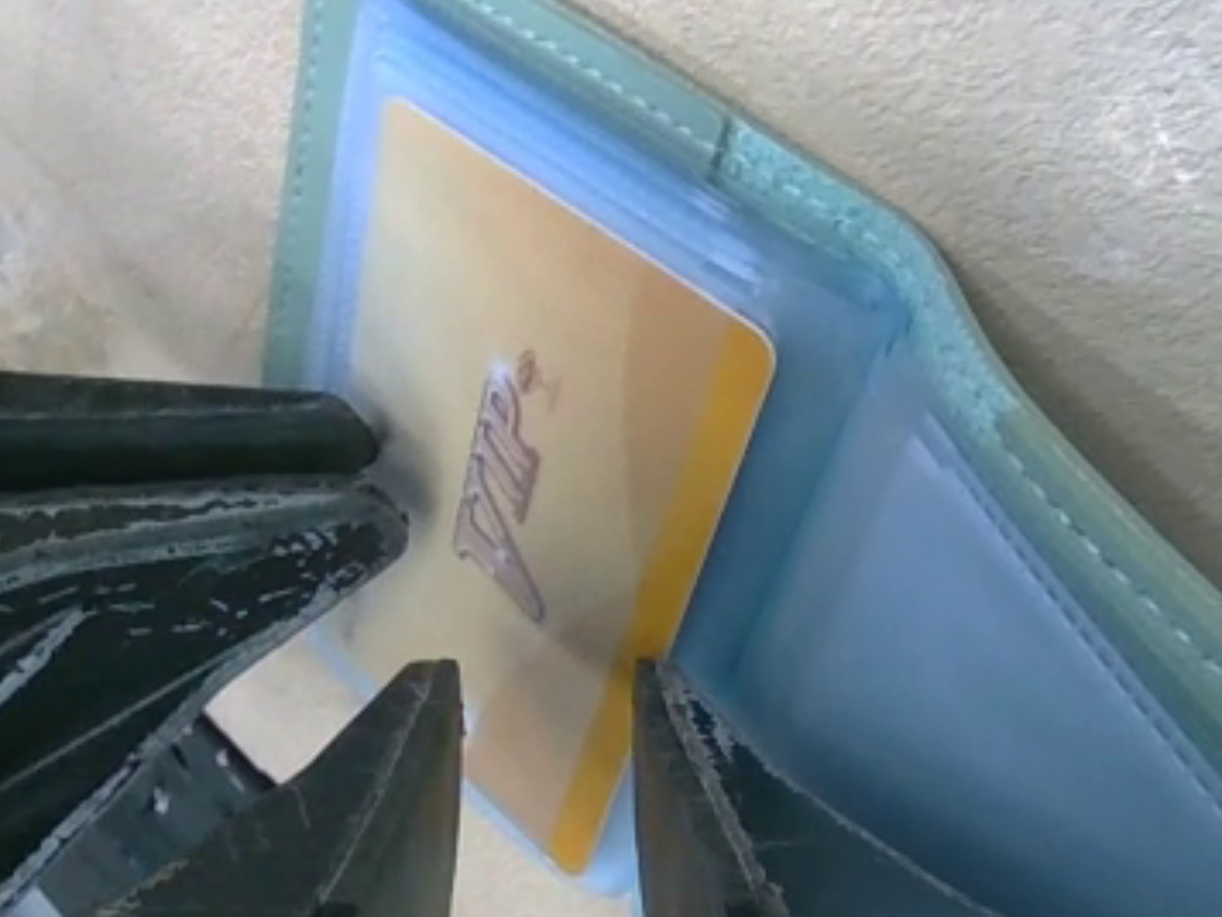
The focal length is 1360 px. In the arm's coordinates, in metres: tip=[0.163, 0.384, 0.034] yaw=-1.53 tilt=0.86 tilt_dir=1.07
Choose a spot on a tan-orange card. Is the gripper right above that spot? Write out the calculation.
Tan-orange card: pixel (561, 396)
Where the gripper would land: (601, 657)
Offset right in the image ≈ -0.006 m
Offset up in the image ≈ 0.031 m
Image right, in the arm's axes = (cos(yaw), sin(yaw)) = (cos(-1.53), sin(-1.53)) = (0.041, -0.999)
Image up, in the arm's axes = (-sin(yaw), cos(yaw)) = (0.999, 0.041)
Move = offset right × image right + offset up × image up = -0.006 × (0.041, -0.999) + 0.031 × (0.999, 0.041) = (0.031, 0.007) m
Goal = tip + move = (0.163, 0.384) + (0.031, 0.007) = (0.194, 0.391) m
Distance to move = √(0.031² + 0.007²) = 0.032 m
Lined up (within 0.02 m)? 0.032 ≥ 0.02, so no
